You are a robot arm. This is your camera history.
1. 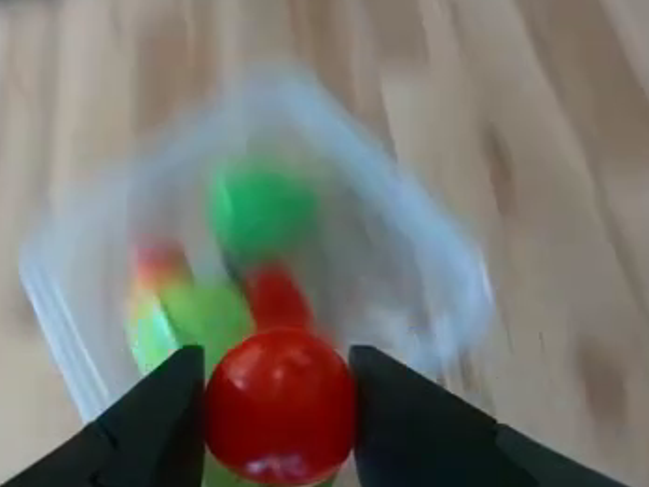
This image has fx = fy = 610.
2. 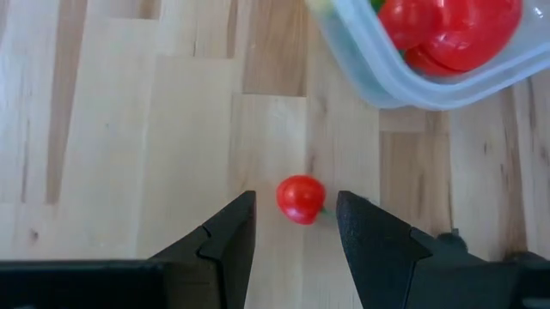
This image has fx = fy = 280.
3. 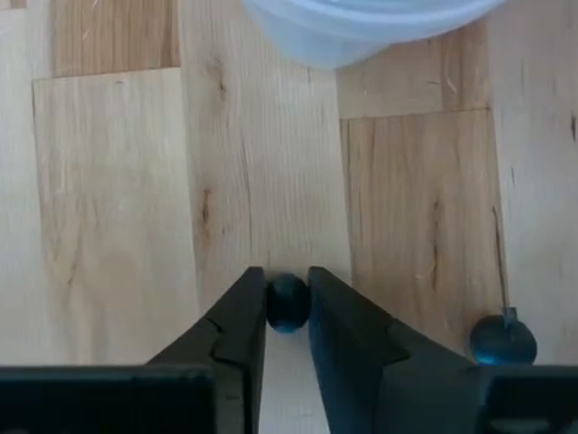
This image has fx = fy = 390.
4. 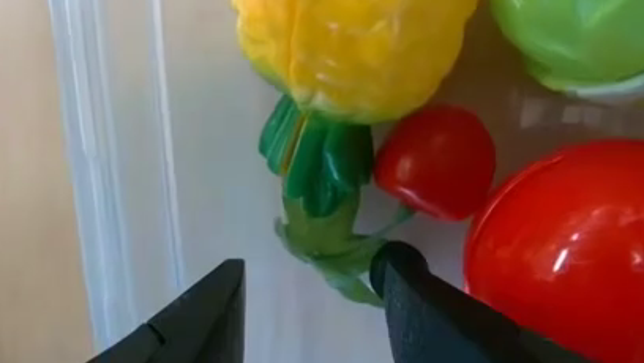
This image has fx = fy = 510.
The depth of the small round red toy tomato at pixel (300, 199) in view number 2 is 0.134 m.
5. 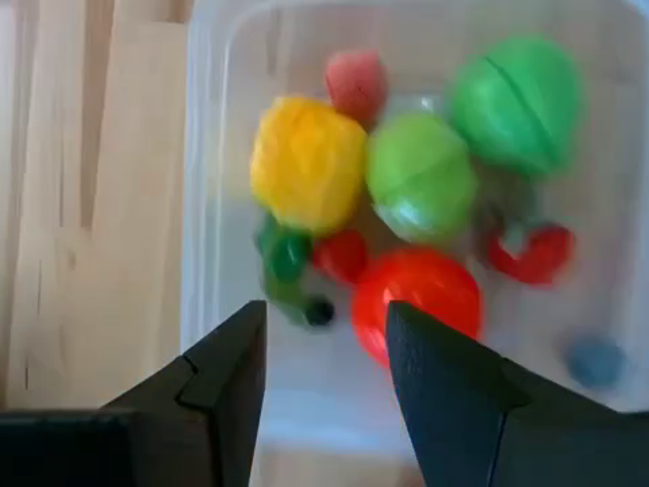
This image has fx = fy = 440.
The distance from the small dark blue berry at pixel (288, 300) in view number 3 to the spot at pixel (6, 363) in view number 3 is 0.080 m.
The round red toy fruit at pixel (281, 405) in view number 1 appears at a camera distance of 0.091 m.
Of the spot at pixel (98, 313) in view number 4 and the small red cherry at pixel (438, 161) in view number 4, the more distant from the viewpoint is the spot at pixel (98, 313) in view number 4.
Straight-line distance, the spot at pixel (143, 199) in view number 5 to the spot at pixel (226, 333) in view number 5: 0.167 m.
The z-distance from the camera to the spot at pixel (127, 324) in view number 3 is 0.102 m.
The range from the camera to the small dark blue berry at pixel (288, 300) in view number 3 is 0.099 m.
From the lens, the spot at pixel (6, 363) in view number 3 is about 0.100 m away.
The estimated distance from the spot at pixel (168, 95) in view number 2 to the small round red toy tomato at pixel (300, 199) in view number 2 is 0.097 m.
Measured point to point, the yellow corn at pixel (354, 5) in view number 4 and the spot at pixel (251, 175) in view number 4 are 0.065 m apart.
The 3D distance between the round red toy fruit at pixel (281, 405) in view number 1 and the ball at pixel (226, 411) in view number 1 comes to 0.009 m.
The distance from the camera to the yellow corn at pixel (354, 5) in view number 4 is 0.090 m.
